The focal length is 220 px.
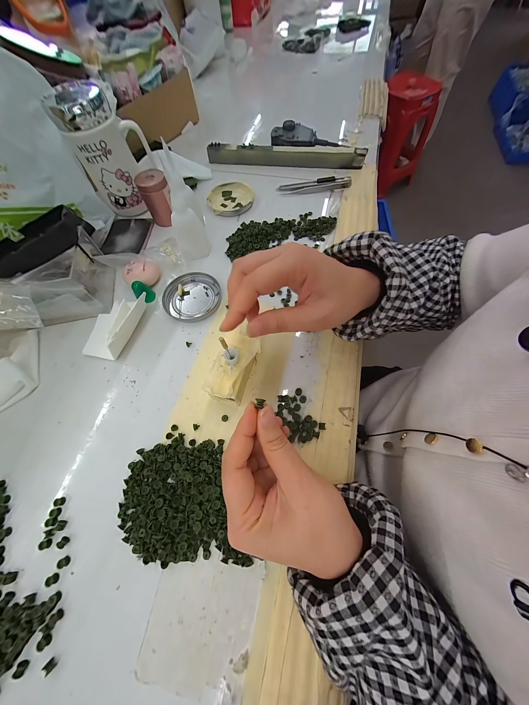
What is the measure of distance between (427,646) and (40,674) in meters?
0.280

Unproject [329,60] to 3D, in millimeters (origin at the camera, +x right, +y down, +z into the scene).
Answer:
(185, -832, 634)

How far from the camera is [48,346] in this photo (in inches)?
11.33

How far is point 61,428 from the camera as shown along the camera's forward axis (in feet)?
0.818

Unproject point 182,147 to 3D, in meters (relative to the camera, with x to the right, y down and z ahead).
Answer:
(-0.192, -0.482, 0.523)

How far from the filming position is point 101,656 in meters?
0.175

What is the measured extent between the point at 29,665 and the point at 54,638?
0.021 m

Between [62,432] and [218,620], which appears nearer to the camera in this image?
[218,620]

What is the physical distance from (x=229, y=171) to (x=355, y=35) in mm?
901

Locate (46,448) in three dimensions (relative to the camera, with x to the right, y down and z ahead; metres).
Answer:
(-0.236, 0.104, 0.241)

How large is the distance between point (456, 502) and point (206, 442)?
0.698ft

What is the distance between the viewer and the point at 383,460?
10.80 inches

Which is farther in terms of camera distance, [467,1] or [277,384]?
[467,1]

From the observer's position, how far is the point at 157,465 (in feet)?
0.727

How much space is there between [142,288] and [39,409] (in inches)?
7.30

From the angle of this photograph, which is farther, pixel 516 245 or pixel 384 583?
pixel 516 245

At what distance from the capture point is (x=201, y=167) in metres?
0.430

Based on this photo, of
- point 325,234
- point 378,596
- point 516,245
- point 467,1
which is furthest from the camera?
point 467,1

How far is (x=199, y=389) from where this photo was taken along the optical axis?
261mm

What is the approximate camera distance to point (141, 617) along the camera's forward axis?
0.607ft

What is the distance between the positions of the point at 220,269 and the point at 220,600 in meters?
0.366

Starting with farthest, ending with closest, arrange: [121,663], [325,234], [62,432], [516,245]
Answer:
[325,234]
[62,432]
[516,245]
[121,663]

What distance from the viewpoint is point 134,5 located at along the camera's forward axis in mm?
518
